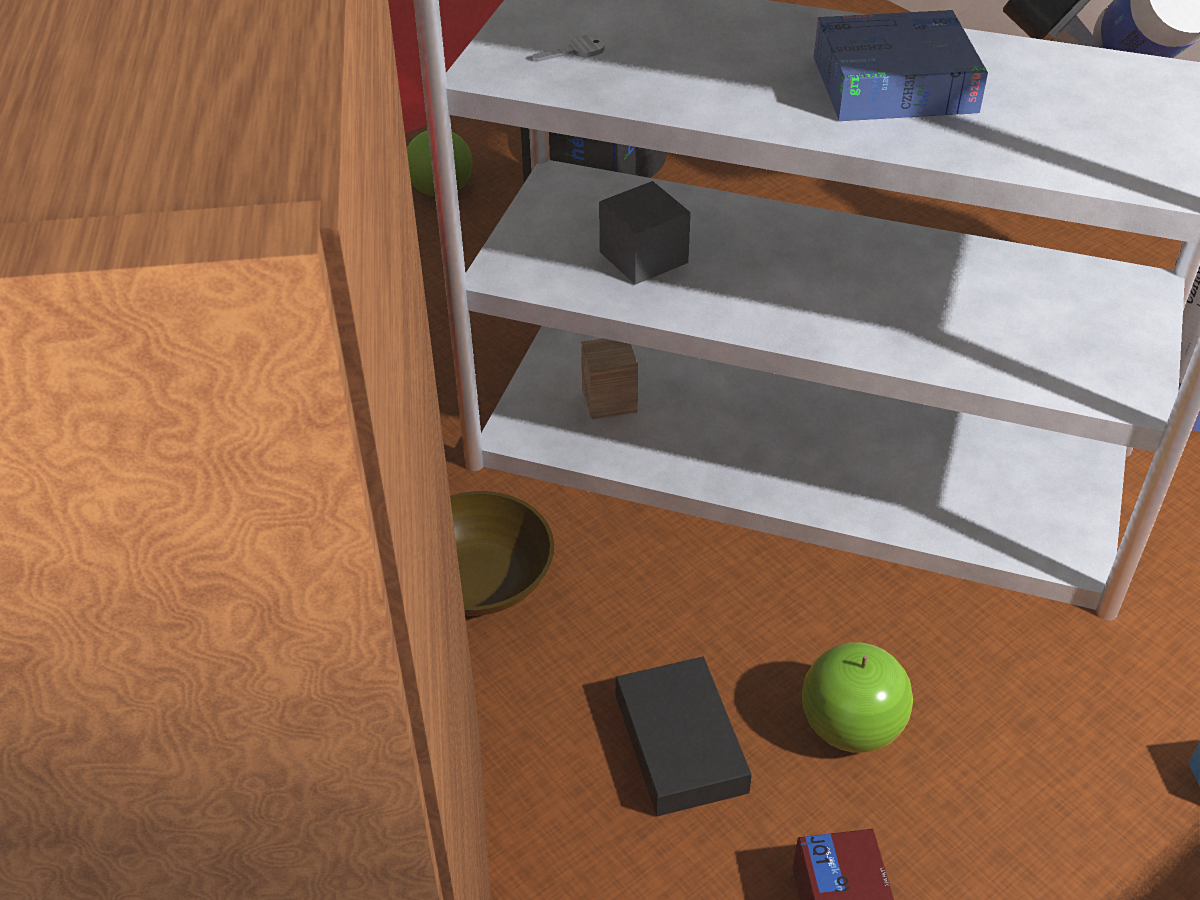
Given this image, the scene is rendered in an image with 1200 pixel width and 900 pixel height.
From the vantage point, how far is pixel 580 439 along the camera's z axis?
1048 mm

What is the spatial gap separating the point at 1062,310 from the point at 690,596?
312 mm

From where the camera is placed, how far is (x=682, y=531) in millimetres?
1004

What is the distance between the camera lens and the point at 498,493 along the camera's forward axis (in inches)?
38.93

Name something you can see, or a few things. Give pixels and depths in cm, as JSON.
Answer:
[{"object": "block", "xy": [644, 232], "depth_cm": 90.9}, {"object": "box", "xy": [899, 65], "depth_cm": 78.8}]

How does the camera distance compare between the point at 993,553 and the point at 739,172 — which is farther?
the point at 739,172

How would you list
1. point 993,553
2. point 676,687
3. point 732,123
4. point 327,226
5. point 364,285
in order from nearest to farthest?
point 327,226
point 364,285
point 732,123
point 676,687
point 993,553

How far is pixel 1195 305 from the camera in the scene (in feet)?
3.310

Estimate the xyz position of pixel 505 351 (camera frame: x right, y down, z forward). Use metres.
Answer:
(-0.078, -0.081, 1.148)

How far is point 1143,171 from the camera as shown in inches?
29.86

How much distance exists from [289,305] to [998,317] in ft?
2.370

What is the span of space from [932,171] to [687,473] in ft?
1.087

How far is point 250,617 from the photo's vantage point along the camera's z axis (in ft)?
1.063

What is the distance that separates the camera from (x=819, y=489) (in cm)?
100.8

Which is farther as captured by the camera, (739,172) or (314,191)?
(739,172)

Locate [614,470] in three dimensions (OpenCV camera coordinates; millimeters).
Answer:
(11, 15, 1024)

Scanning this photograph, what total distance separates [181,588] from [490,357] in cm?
83.5

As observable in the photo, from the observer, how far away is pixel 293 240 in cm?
25.8
